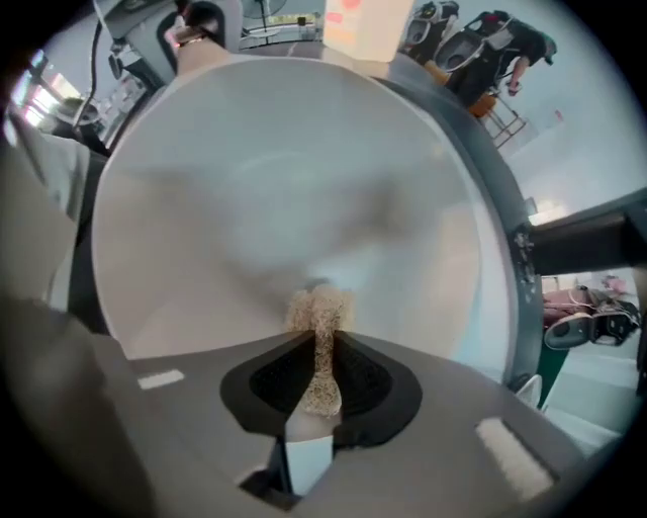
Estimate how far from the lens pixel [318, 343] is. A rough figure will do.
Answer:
10 centimetres.
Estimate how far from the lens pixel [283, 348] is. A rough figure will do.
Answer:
8 centimetres.
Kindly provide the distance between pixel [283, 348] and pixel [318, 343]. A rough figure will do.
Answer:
3 centimetres.
